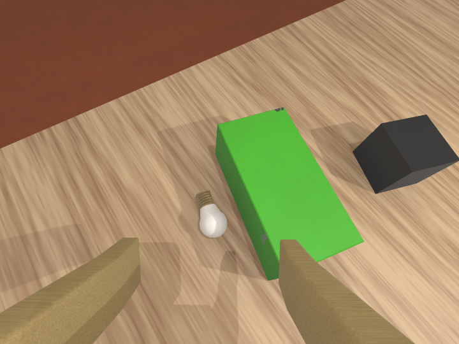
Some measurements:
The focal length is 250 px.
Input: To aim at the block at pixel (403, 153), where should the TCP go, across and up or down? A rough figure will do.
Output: right 156 mm; up 42 mm
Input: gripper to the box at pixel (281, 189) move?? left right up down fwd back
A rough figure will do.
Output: right 47 mm; up 17 mm; forward 78 mm
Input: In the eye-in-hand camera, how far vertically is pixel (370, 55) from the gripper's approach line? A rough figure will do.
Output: up 167 mm
